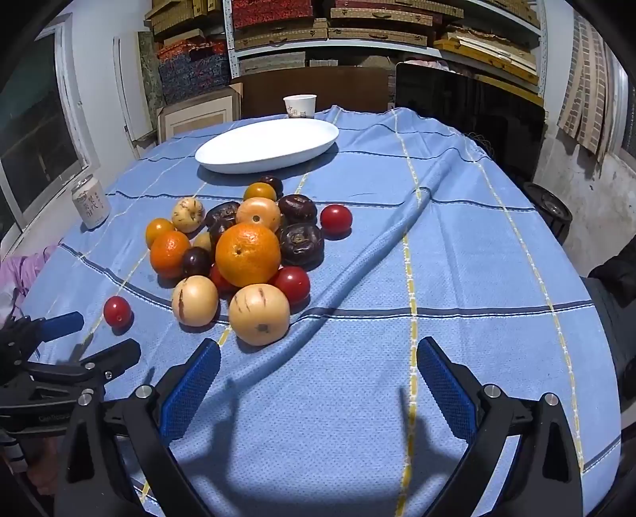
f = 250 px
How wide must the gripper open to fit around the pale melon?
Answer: 40 millimetres
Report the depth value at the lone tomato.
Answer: 162 millimetres
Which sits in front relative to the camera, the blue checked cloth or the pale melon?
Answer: the pale melon
